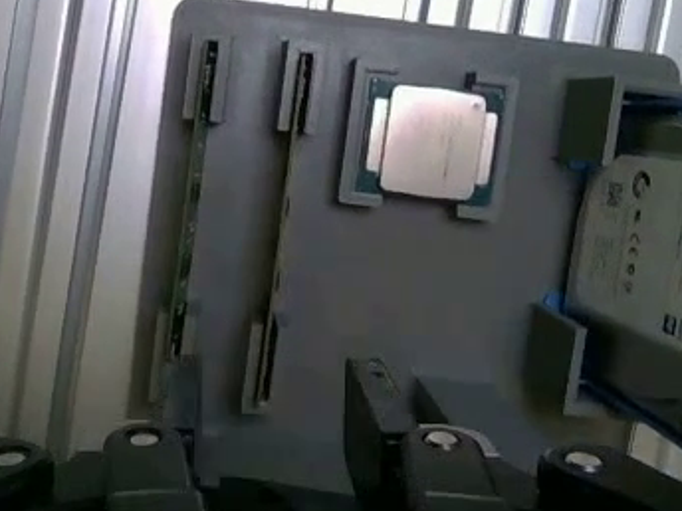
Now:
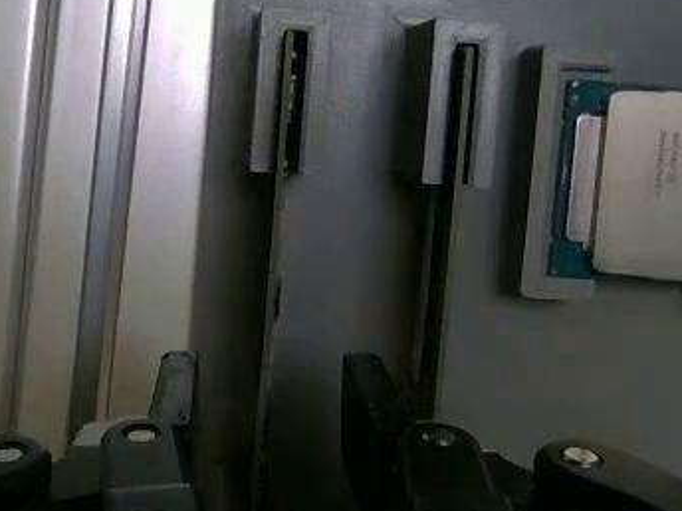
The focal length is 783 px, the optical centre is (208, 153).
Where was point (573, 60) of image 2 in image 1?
[374, 66]
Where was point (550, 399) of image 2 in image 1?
[359, 267]
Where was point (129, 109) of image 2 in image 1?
[117, 87]
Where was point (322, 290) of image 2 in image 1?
[226, 195]
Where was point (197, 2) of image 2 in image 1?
[161, 22]
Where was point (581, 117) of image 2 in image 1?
[377, 99]
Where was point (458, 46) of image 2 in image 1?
[301, 54]
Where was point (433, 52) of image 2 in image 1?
[286, 57]
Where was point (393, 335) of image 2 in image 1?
[267, 224]
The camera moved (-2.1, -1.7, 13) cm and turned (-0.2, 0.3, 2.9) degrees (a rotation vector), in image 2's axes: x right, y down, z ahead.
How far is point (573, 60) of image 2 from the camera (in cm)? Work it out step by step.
In image 1: (374, 66)
Lens distortion: small
With the camera's turn undone = (374, 66) rotated by (0.2, -0.3, -2.9) degrees = (365, 55)
Shift in x = 365 - 573 = -208 px
Pixels from centre = 365 - 208 = 157 px
Depth = (focal length · move right - pixels from centre · move ahead) / shift = (783 · (-2.1) - 157 · 13) / (-208) = (-1644.3 - 2041) / (-208) = -3685.3 / (-208) = 17.7 cm
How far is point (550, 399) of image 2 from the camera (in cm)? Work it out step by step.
In image 1: (359, 267)
Lens distortion: small
With the camera's turn undone = (359, 267) rotated by (0.2, -0.3, -2.9) degrees = (360, 256)
Shift in x = 360 - 550 = -190 px
Pixels from centre = 360 - 208 = 152 px
Depth = (focal length · move right - pixels from centre · move ahead) / shift = (783 · (-2.1) - 152 · 13) / (-190) = (-1644.3 - 1976) / (-190) = -3620.3 / (-190) = 19.1 cm
